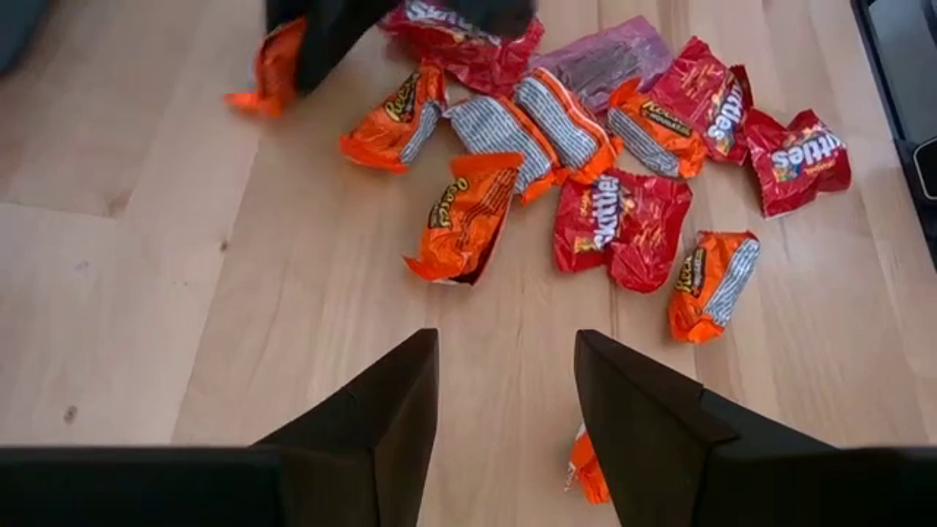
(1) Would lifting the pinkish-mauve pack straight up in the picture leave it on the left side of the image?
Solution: no
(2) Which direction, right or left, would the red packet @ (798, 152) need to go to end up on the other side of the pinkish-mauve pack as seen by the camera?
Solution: left
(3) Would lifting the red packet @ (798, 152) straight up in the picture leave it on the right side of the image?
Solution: yes
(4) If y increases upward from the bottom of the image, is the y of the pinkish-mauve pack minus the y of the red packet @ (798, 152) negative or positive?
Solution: positive
